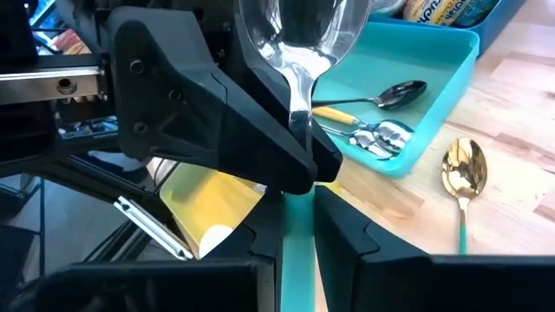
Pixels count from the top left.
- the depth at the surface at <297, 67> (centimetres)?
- 9.6 cm
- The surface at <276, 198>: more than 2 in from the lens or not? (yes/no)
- yes
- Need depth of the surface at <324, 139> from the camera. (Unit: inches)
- 4.1 in
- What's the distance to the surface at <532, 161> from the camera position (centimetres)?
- 28.3 cm
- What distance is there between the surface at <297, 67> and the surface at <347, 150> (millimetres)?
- 299 mm
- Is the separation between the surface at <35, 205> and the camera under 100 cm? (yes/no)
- no
